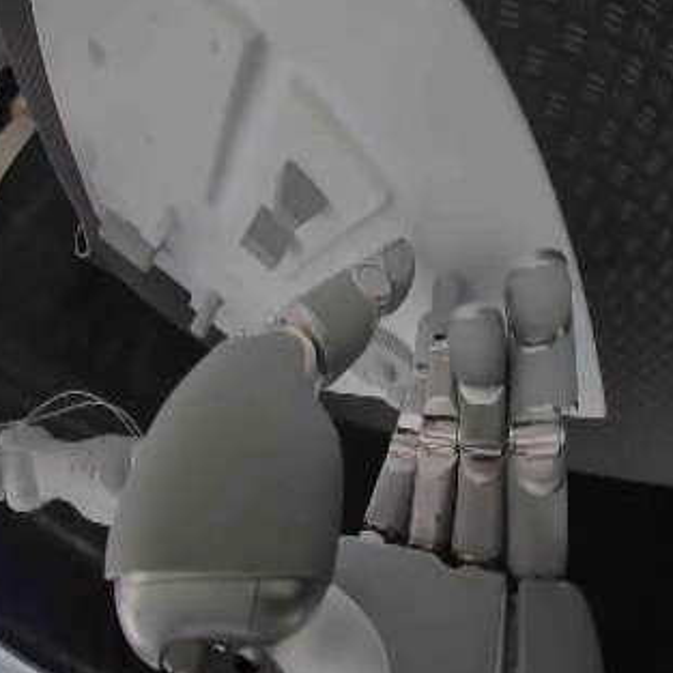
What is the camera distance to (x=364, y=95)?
0.280ft

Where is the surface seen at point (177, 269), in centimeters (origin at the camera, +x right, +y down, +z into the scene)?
(-18.7, -6.5, 31.1)

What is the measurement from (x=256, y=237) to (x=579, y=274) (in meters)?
0.144

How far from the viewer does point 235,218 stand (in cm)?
15.9

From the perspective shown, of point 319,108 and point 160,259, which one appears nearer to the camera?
point 319,108

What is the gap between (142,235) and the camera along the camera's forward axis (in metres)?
0.237

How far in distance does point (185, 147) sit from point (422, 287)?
136 millimetres

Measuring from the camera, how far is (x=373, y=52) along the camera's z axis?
0.073m

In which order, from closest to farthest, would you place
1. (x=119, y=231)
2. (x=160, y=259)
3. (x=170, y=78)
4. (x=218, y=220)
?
(x=170, y=78), (x=218, y=220), (x=119, y=231), (x=160, y=259)

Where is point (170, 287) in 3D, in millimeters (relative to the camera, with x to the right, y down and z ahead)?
(-253, -65, 403)

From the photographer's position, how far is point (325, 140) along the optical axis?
0.097 m

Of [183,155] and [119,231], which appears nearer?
[183,155]

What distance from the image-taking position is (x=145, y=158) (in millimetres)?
151

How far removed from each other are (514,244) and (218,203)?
0.165m

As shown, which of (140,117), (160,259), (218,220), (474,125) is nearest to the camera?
(474,125)

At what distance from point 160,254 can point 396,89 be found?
0.312 meters

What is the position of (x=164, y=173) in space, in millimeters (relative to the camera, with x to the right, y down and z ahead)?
(-109, -85, 157)

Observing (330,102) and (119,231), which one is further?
(119,231)

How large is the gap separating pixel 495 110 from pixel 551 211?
34mm

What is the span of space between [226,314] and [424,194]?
0.830 feet

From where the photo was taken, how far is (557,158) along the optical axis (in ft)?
0.227

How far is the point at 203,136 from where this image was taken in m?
0.118

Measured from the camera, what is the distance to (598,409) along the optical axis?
0.428ft
